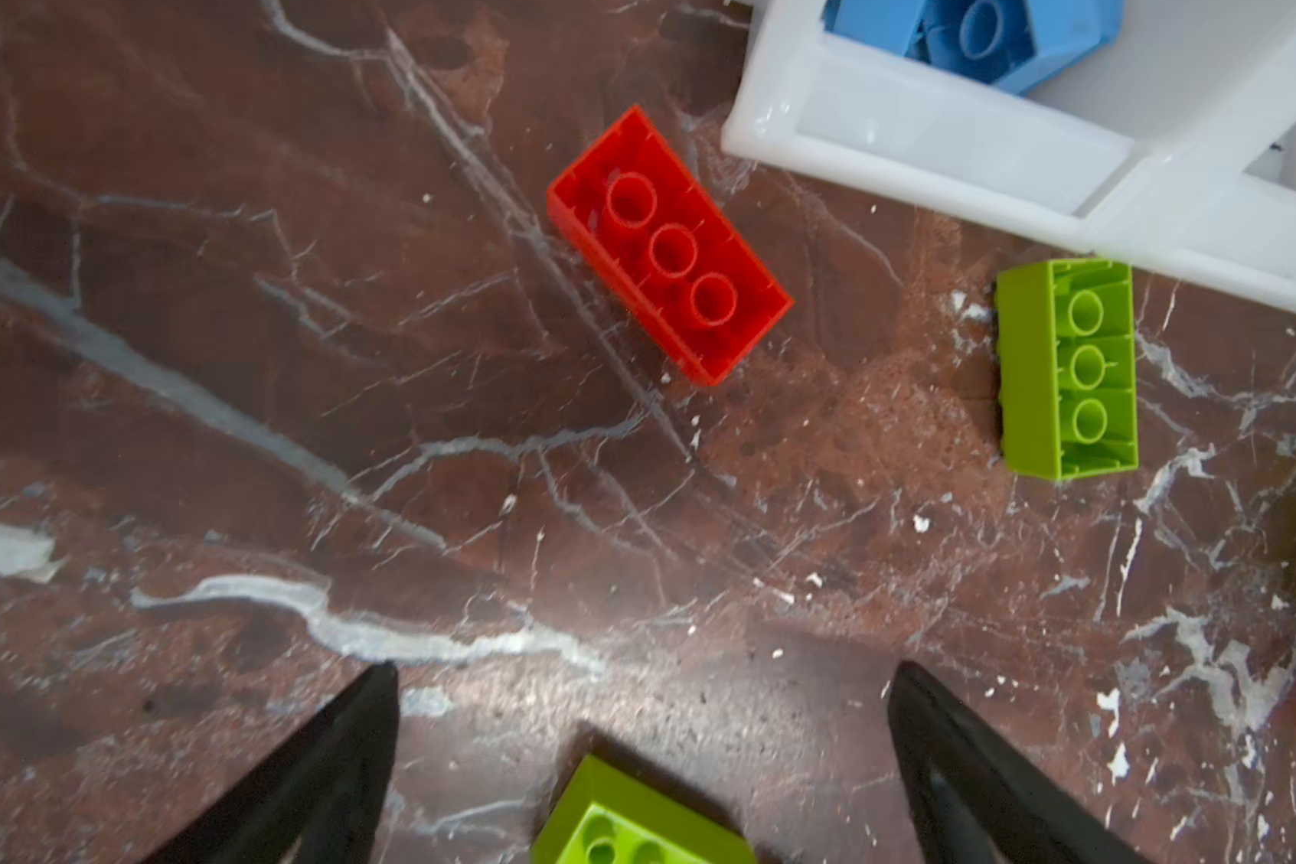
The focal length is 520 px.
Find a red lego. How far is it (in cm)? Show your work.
Position in the image: (670, 249)
Endpoints: (584, 152), (754, 346)
Span in the image = √((754 - 584)² + (346 - 152)²) = 258 px
Actual span ≈ 6.5 cm
Distance = focal length × actual span / span in the image = 520 × 6.5 / 258 = 13.1 cm
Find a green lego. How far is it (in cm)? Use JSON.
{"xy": [641, 820], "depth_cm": 14.4}
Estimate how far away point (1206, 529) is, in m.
0.20
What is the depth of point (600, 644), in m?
0.16
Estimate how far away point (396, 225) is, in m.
0.14
